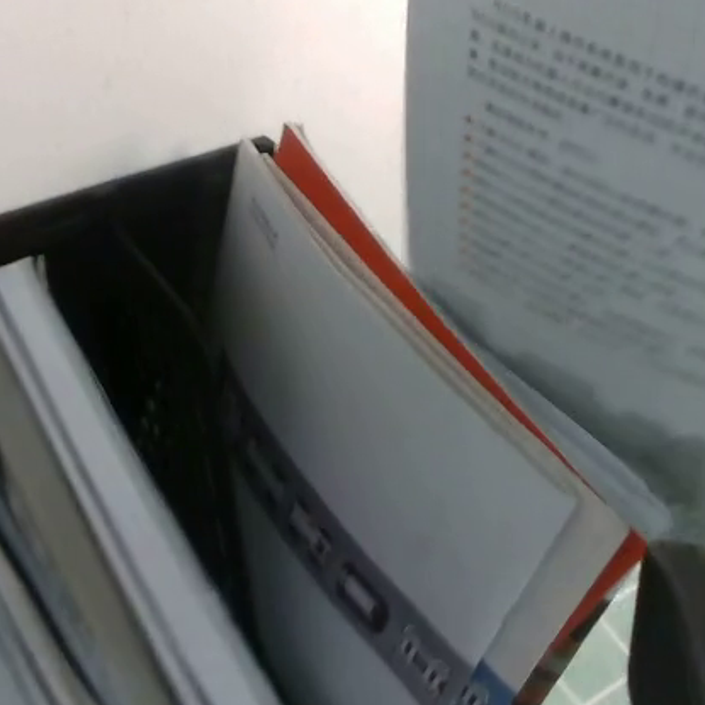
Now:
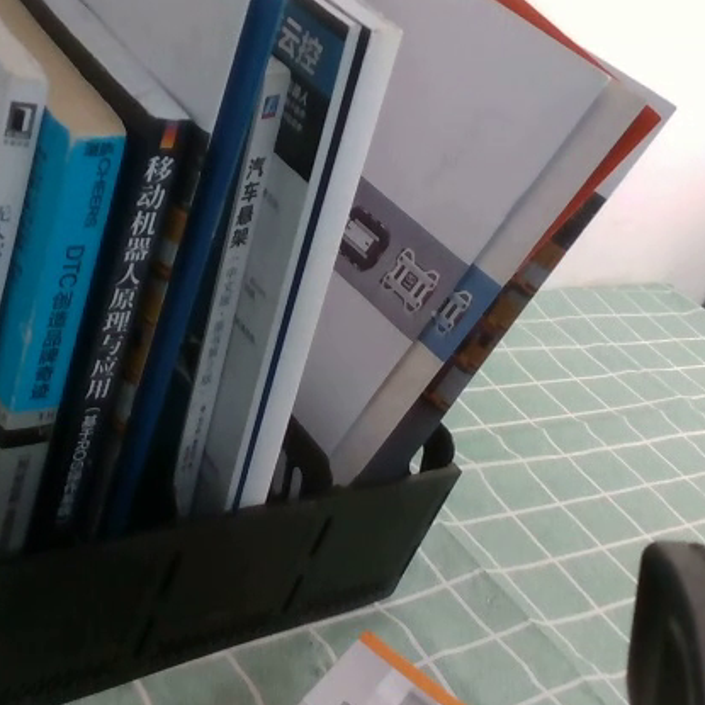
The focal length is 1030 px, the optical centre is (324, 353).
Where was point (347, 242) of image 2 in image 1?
[349, 596]
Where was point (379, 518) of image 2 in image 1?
out of view
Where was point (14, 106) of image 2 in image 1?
out of view
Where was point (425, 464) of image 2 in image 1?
out of view
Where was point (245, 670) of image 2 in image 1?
out of view
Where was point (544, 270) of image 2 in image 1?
[567, 660]
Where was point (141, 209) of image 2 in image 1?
out of view
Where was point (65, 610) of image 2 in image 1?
out of view
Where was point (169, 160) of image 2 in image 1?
out of view
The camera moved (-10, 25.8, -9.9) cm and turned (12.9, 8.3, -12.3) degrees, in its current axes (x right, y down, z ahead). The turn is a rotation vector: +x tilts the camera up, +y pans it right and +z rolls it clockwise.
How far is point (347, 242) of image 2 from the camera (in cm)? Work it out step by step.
In image 1: (349, 596)
Lens distortion: small
With the camera's turn undone = (349, 596) rotated by (-12.9, -8.3, 12.3) degrees = (111, 845)
Parallax in y = 845 - 242 = 603 px
Pixels from centre = 845 - 353 = 492 px
Depth = (focal length × move down - pixels from centre × move ahead) / parallax = (1030 × 25.8 - 492 × (-9.9)) / 603 = (26574 - (-4870.8)) / 603 = 31444.8 / 603 = 52.1 cm
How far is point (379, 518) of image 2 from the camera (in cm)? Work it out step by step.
In image 1: out of view, so can't triangulate
Depth by eye ≈ 50.2 cm
